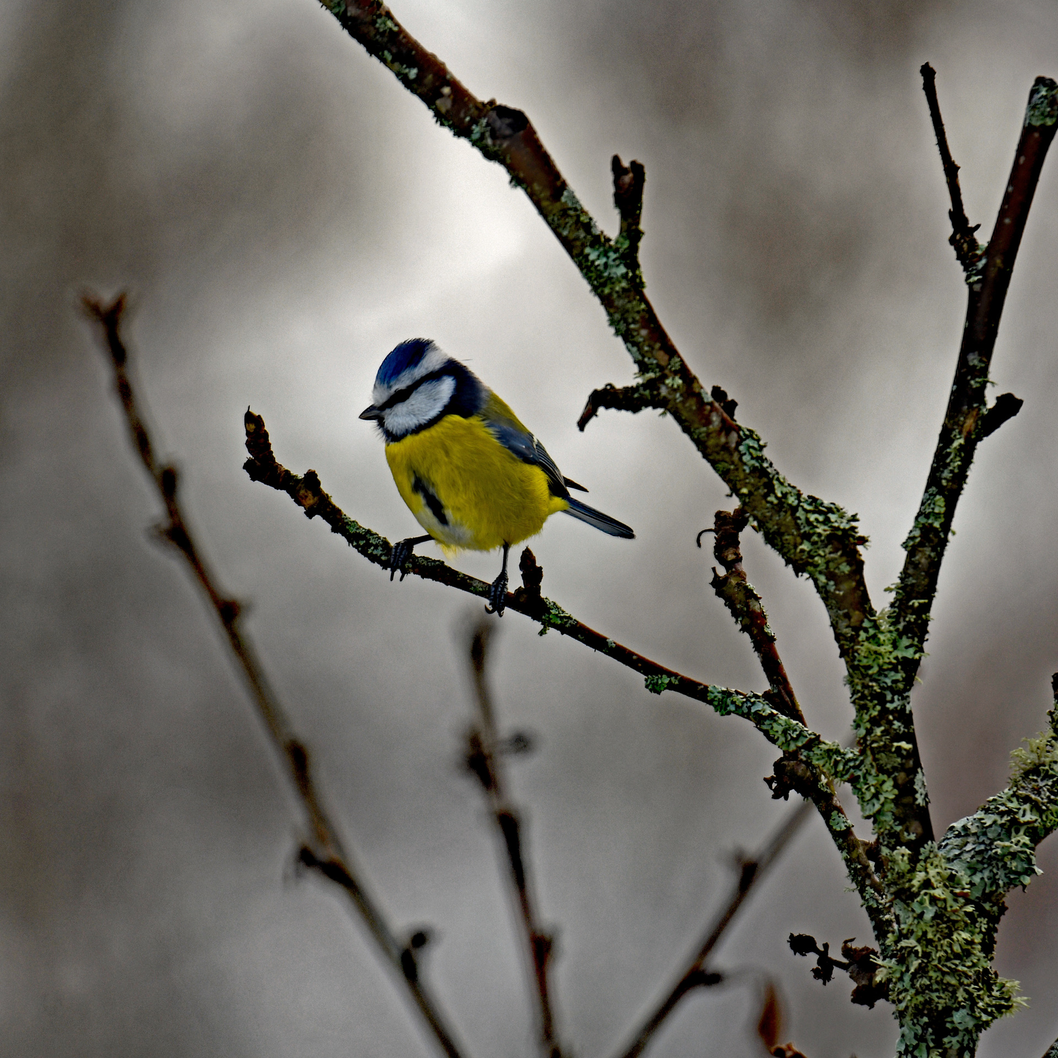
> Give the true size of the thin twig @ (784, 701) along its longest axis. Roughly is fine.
0.15 m.
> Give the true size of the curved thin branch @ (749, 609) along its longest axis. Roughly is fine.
0.09 m.
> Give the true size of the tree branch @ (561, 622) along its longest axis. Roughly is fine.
0.25 m.
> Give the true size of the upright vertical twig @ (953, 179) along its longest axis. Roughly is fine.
0.07 m.
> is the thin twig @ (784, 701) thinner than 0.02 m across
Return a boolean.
True
